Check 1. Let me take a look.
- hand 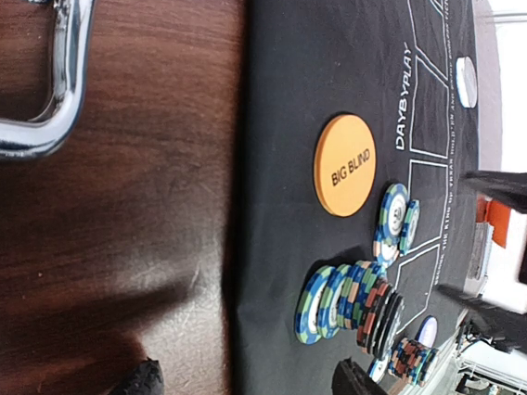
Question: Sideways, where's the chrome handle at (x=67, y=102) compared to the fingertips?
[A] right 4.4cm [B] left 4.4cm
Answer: [B] left 4.4cm

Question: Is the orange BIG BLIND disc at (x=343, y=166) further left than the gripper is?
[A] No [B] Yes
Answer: [A] No

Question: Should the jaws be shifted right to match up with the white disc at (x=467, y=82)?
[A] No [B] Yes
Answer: [B] Yes

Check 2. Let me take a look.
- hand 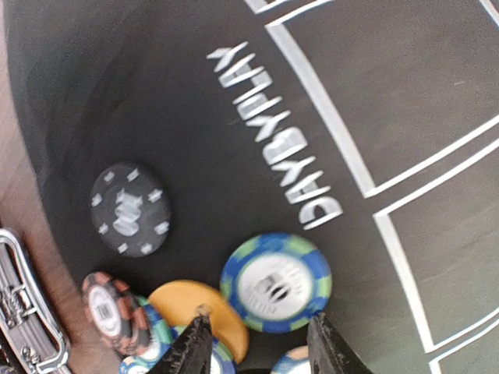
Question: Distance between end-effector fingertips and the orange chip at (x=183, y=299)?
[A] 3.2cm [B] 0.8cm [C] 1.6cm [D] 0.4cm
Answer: [A] 3.2cm

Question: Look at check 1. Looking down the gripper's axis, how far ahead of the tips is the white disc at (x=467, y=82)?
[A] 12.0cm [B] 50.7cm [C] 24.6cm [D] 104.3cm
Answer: [C] 24.6cm

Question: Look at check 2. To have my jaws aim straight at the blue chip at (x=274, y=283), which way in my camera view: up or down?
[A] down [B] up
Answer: [B] up

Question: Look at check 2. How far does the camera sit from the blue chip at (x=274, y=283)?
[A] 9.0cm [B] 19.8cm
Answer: [A] 9.0cm

